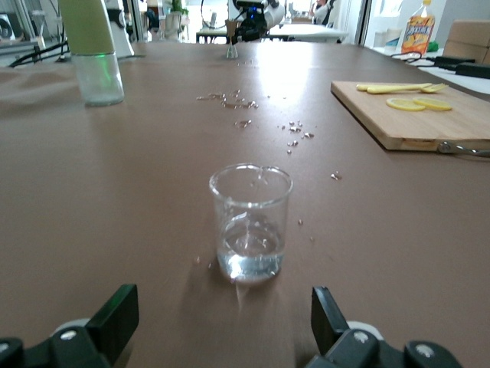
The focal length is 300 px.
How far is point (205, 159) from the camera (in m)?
0.34
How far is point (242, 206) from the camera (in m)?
0.24
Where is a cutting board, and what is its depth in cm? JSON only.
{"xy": [406, 130], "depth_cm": 37.2}
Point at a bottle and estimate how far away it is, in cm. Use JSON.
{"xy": [421, 23], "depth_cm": 118.9}
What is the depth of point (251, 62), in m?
0.98
